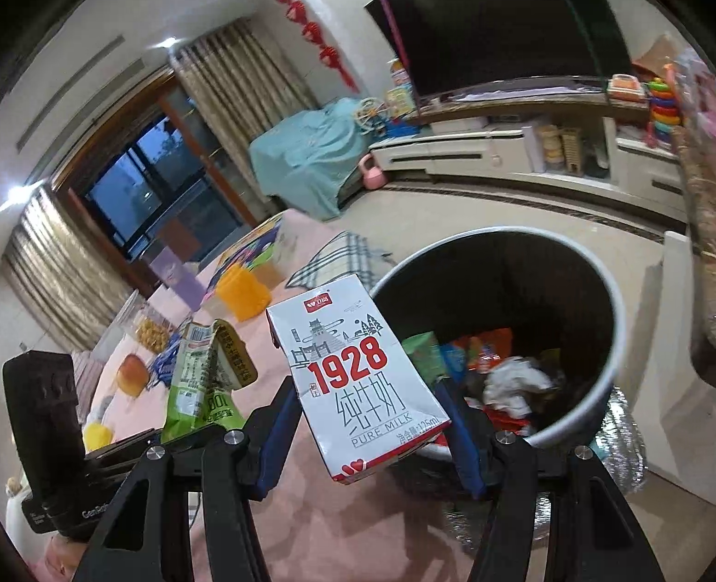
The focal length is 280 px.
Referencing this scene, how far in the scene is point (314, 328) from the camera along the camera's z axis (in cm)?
11.6

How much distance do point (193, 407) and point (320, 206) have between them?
74.85 inches

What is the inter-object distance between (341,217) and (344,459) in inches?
75.30

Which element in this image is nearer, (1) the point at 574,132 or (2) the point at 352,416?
(2) the point at 352,416

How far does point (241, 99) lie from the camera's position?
2.037m

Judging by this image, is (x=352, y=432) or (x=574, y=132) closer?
(x=352, y=432)

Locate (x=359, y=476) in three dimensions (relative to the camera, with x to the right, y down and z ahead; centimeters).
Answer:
(0.0, 6.4, 8.3)

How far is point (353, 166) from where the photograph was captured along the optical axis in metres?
1.839

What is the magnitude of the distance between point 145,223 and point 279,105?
2.456 metres

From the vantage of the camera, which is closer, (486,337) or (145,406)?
(486,337)

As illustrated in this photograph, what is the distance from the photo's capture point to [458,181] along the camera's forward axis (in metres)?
1.425

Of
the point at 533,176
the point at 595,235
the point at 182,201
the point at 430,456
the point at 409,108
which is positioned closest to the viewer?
the point at 430,456

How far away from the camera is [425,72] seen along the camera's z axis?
1128mm

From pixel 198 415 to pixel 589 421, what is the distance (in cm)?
23.3

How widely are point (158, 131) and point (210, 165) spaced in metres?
1.540

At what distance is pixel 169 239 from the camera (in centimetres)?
321.2

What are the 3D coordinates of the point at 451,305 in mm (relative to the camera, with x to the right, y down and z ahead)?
(97, 15, 284)

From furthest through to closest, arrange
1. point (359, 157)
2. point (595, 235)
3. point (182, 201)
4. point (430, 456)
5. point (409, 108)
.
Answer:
point (182, 201), point (359, 157), point (409, 108), point (595, 235), point (430, 456)

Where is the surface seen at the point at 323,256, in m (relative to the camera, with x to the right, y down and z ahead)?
(-0.052, -0.052, 0.423)

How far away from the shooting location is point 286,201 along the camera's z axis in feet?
7.825

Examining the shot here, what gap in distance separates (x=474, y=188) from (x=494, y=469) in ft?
4.954

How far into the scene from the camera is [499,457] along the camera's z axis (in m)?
0.064

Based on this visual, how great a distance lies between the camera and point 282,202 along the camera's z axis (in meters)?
2.508
